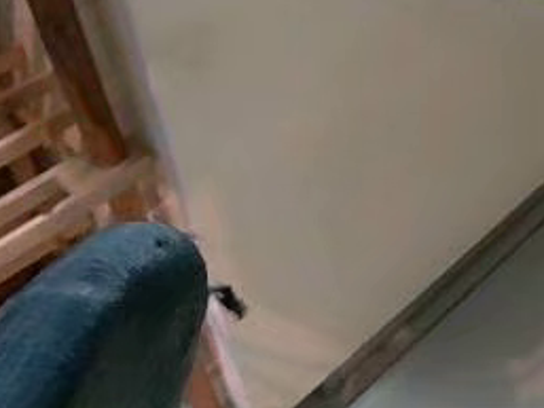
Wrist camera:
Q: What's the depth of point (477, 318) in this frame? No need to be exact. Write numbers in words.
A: Nine hundred thirty-two millimetres
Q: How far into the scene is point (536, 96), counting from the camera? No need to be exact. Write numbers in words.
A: Eight hundred twenty-two millimetres
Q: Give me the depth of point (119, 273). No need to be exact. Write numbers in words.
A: Eighty-four millimetres
